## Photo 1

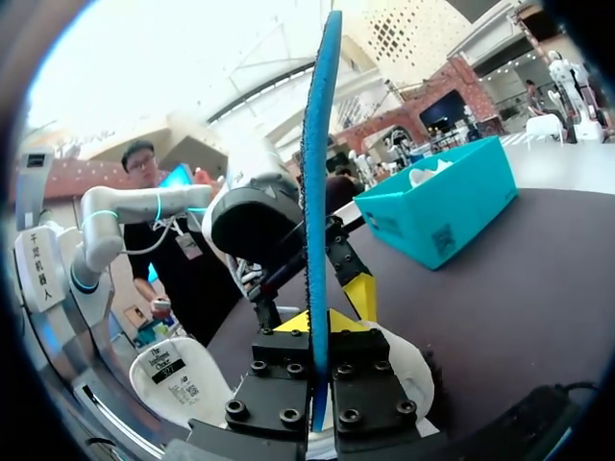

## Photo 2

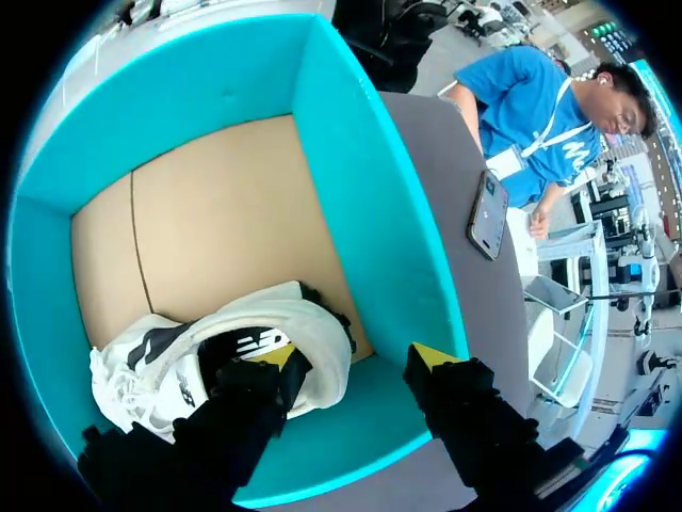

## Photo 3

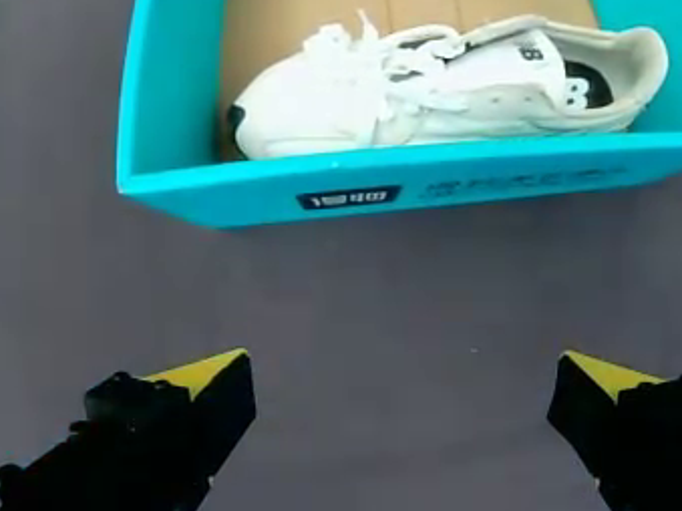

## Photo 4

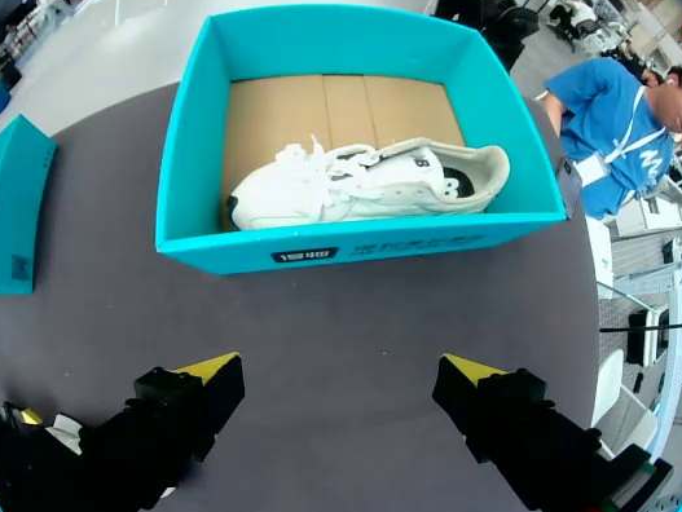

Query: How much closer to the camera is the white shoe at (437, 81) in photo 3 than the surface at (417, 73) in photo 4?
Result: 15.0 centimeters
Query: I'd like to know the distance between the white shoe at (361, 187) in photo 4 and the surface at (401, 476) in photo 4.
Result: 36.6 centimeters
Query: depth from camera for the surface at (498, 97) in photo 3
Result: 19.9 centimeters
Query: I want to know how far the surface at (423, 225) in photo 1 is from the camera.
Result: 28.3 centimeters
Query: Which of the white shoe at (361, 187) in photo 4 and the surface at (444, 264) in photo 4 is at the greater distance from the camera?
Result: The surface at (444, 264) in photo 4
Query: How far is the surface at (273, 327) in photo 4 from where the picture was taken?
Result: 29.2 centimeters
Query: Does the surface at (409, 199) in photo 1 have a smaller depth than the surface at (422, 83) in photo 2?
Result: Yes
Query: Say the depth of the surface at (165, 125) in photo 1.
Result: 423.2 centimeters
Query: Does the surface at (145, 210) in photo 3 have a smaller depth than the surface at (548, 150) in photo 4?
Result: Yes
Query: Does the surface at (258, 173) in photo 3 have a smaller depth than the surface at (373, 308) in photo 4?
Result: Yes
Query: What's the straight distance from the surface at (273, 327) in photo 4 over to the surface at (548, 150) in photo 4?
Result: 59.7 centimeters
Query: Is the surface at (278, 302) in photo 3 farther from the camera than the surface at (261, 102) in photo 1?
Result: No
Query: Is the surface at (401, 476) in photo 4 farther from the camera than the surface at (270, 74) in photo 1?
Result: No
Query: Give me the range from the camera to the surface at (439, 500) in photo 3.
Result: 29.8 centimeters
